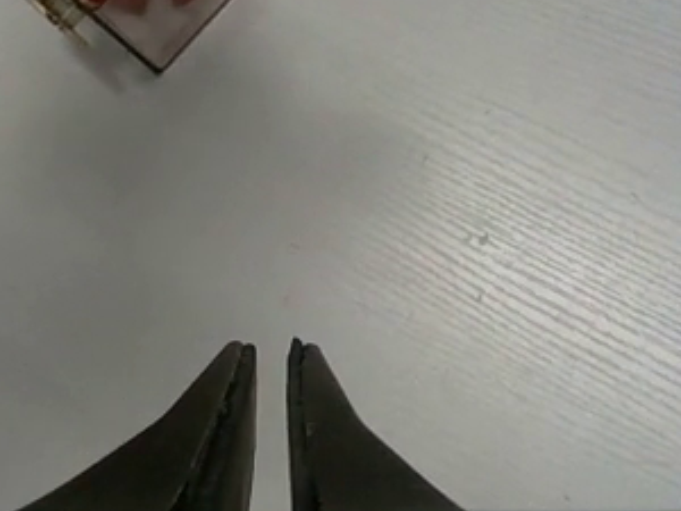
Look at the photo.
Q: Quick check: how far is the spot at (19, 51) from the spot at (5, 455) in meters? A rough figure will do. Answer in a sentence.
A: The Euclidean distance from the spot at (19, 51) to the spot at (5, 455) measures 0.19 m.
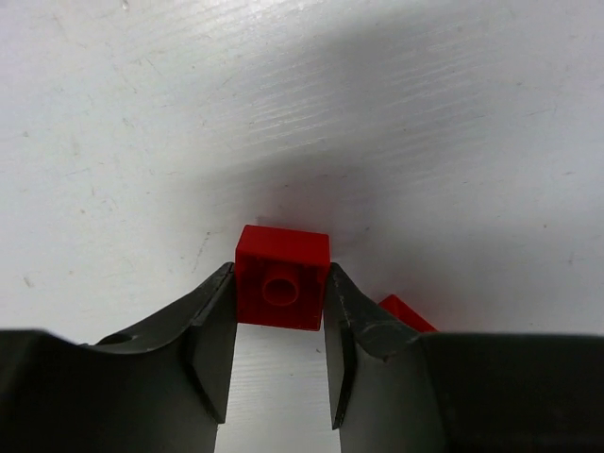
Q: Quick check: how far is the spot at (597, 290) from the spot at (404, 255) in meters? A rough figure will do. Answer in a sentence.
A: The Euclidean distance from the spot at (597, 290) to the spot at (404, 255) measures 0.08 m.
